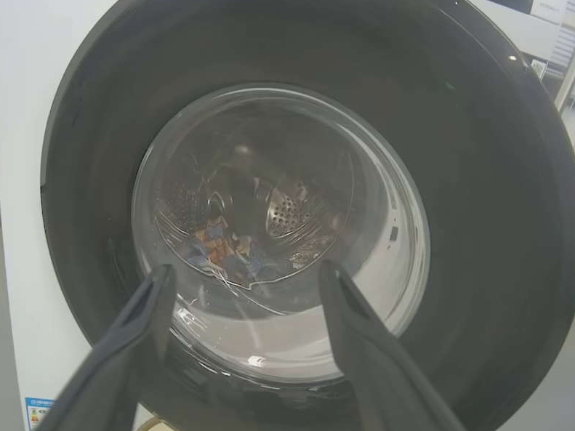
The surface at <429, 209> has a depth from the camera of 28.8 centimeters.
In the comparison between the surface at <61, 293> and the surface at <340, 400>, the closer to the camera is the surface at <340, 400>.
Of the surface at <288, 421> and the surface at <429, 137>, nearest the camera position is the surface at <429, 137>.
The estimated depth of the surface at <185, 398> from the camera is 36.7 centimeters.
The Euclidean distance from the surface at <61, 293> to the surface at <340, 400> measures 33.7 centimeters.
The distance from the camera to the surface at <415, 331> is 32.0 centimeters.
